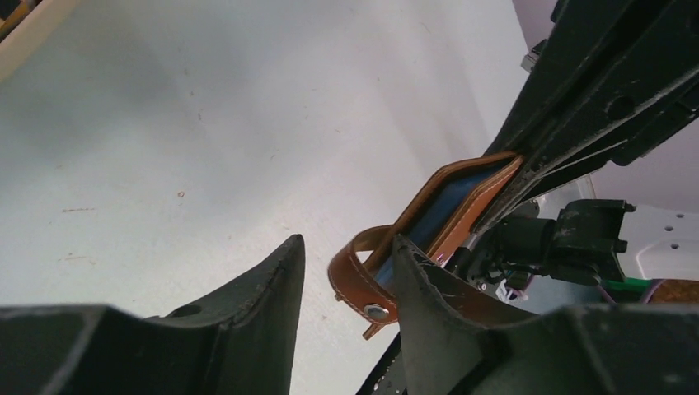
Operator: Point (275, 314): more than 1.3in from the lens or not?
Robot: Yes.
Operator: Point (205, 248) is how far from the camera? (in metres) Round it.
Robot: Around 0.26m.
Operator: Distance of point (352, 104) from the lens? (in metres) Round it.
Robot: Roughly 0.33m.
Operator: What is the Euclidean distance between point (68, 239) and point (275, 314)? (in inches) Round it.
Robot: Straight line: 8in.
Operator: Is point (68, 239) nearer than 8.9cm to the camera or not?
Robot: No.
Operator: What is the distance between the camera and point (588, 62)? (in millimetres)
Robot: Around 131mm.
